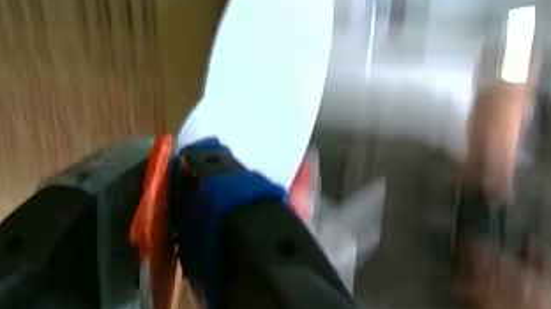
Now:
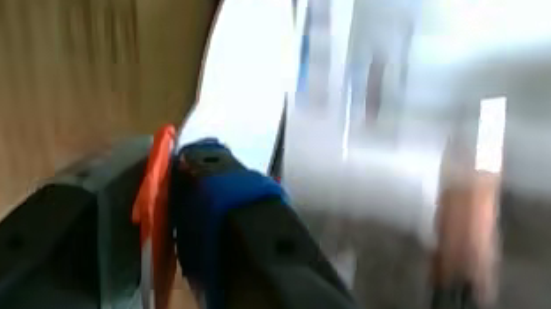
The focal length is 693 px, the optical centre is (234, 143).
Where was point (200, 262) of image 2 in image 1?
on the gripper
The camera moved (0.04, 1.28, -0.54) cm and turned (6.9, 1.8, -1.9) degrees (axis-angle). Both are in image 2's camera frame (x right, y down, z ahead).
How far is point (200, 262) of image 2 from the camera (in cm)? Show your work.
In image 1: it moves with the camera, so can't triangulate
Depth ≈ 10.1 cm
